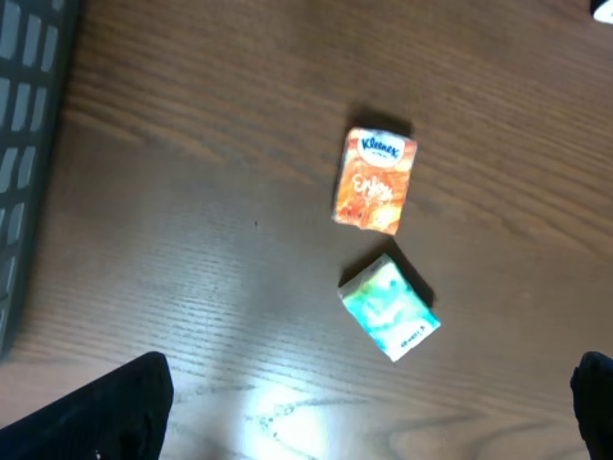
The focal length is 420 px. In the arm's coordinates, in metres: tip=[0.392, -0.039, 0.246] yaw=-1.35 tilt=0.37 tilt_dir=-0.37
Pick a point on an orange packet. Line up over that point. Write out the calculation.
Orange packet: pixel (381, 152)
Spot straight below the gripper: (302, 225)
Gap right in the picture ≈ 0.056 m
Gap up in the picture ≈ 0.059 m
Picture right, in the arm's axes = (cos(yaw), sin(yaw)) = (cos(-1.35), sin(-1.35)) = (0.219, -0.976)
Picture up, in the arm's axes = (-sin(yaw), cos(yaw)) = (0.976, 0.219)
Move = gap right × picture right + gap up × picture up = 0.056 × (0.219, -0.976) + 0.059 × (0.976, 0.219) = (0.070, -0.042) m
New position = tip + move = (0.392, -0.039) + (0.070, -0.042) = (0.462, -0.081) m
Distance to move = √(0.070² + (-0.042)²) = 0.082 m
Already lined up (within 0.02 m)? 0.082 ≥ 0.02, so no
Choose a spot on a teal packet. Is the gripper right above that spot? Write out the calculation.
Teal packet: pixel (388, 311)
Spot straight below the gripper: (302, 225)
Gap right in the picture ≈ 0.065 m
Gap up in the picture ≈ -0.066 m
Picture right, in the arm's axes = (cos(yaw), sin(yaw)) = (cos(-1.35), sin(-1.35)) = (0.219, -0.976)
Picture up, in the arm's axes = (-sin(yaw), cos(yaw)) = (0.976, 0.219)
Move = gap right × picture right + gap up × picture up = 0.065 × (0.219, -0.976) + (-0.066) × (0.976, 0.219) = (-0.050, -0.078) m
New position = tip + move = (0.392, -0.039) + (-0.050, -0.078) = (0.342, -0.117) m
Distance to move = √((-0.050)² + (-0.078)²) = 0.093 m
Lined up (within 0.02 m)? 0.093 ≥ 0.02, so no
